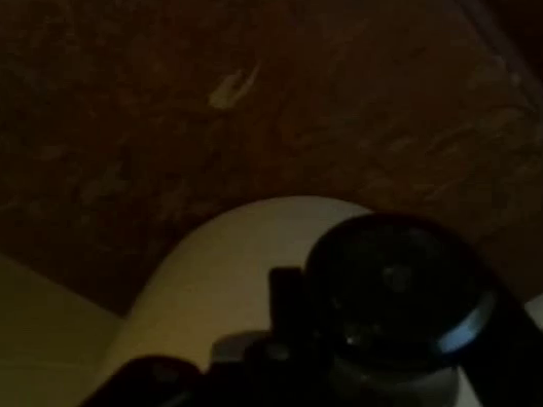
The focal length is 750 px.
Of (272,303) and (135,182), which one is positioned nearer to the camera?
(272,303)

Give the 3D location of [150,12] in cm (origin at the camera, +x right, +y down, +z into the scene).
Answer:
(-4.5, -7.1, 28.3)

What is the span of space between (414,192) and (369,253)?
0.221 metres

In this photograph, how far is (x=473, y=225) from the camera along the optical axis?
0.396 meters

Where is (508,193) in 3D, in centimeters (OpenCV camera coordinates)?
(11.9, -0.5, 38.3)

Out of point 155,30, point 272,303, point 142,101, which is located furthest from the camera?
point 142,101

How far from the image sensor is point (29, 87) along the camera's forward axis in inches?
11.68

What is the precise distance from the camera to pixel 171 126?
0.322 meters

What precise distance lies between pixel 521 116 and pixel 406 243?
0.700 feet

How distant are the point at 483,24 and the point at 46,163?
0.635 feet

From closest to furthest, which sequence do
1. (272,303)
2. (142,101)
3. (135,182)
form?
(272,303) < (142,101) < (135,182)

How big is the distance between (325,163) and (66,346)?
12.55 inches

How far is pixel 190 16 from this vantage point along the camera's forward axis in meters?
0.287

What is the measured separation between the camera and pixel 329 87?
32.1cm

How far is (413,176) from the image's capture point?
36.5cm

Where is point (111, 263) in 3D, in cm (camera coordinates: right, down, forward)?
(-8.0, 3.0, 37.5)

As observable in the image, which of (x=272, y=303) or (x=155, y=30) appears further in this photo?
(x=155, y=30)

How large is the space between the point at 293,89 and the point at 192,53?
0.152ft

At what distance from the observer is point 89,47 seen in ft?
0.948

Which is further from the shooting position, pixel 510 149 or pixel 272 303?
pixel 510 149

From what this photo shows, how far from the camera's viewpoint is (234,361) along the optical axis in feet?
0.433

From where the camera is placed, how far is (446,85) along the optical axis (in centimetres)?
33.0

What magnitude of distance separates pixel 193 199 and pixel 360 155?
0.263 ft
